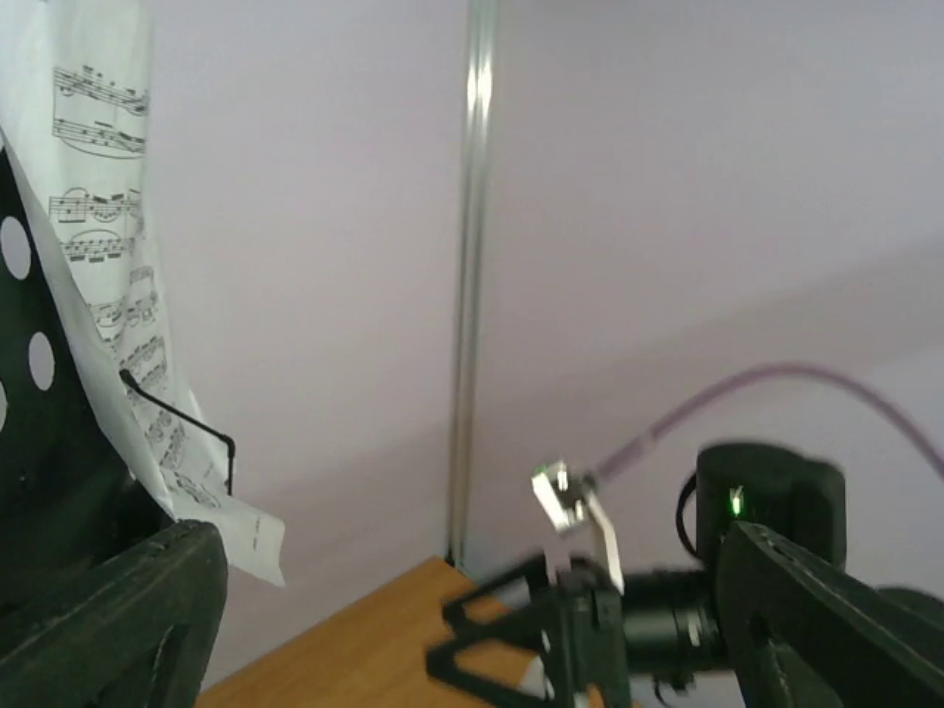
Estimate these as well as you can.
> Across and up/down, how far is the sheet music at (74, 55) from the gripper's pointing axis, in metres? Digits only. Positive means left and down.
(0.154, -0.078)
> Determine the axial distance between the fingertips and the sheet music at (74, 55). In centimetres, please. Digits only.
17.2
